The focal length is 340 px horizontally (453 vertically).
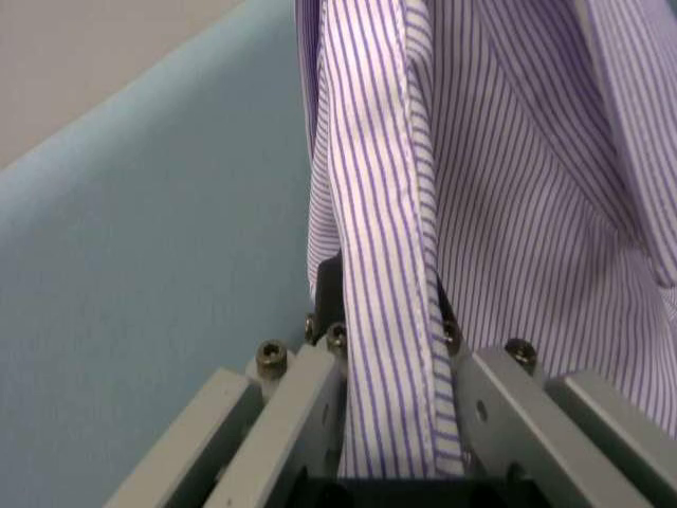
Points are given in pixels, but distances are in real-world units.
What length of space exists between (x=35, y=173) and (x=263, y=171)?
27.7 centimetres

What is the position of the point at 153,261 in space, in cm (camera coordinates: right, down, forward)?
(-24.7, 0.6, 46.3)

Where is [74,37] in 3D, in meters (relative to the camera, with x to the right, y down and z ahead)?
(-0.312, -0.196, 0.404)

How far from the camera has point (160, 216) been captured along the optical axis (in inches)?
18.19

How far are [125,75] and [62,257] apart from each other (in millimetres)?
187

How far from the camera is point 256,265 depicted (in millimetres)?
558

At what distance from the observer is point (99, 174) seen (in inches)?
16.22

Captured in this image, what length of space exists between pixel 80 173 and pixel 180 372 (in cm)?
23.9

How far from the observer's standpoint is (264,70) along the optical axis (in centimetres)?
51.3

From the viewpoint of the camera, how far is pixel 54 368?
41.1 cm

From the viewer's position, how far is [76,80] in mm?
411

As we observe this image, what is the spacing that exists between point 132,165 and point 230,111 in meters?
0.14

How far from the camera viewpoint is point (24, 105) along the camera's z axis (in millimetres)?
386

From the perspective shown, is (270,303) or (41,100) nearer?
(41,100)

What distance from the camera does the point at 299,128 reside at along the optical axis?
0.56 metres

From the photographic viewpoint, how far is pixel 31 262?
0.38 m

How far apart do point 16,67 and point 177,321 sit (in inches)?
11.23

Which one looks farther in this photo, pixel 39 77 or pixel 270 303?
pixel 270 303

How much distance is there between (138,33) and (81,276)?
0.24m

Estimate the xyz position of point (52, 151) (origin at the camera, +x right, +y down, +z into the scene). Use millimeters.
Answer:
(-321, -89, 384)
